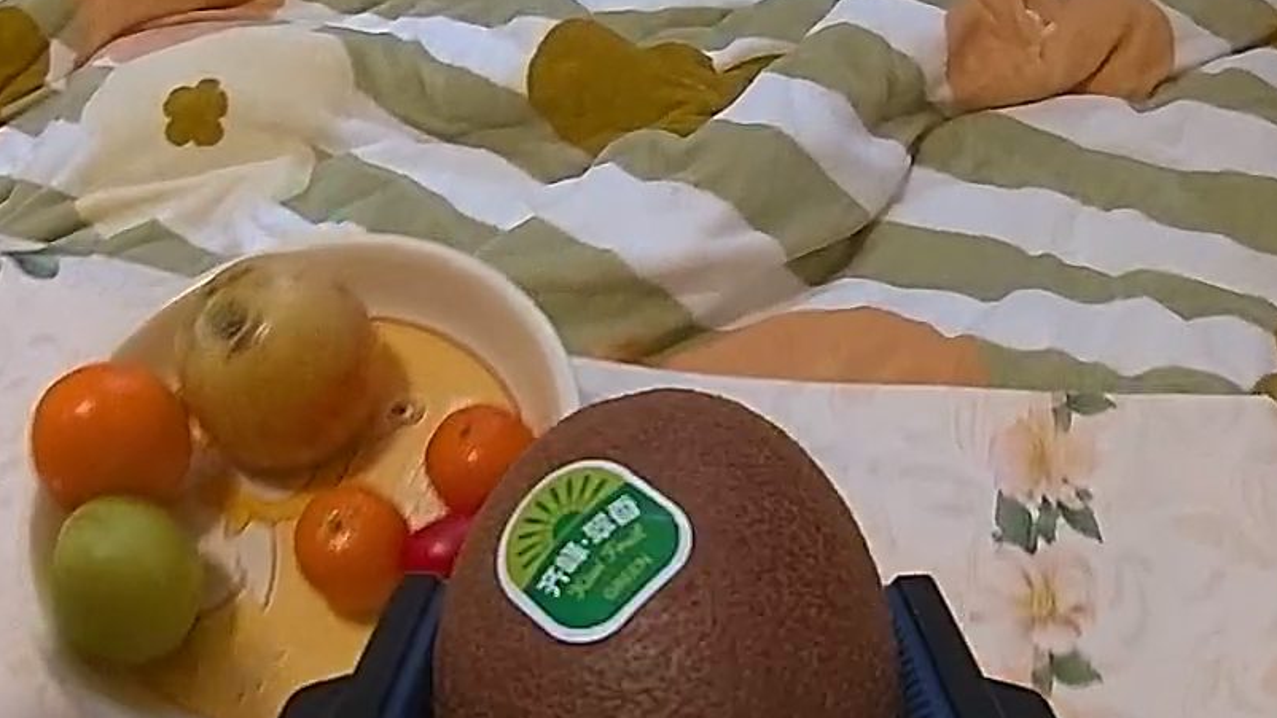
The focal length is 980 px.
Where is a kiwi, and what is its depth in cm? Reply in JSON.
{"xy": [669, 653], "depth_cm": 8.9}
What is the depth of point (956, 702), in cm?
9.0
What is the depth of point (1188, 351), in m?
0.492
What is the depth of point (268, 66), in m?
0.752
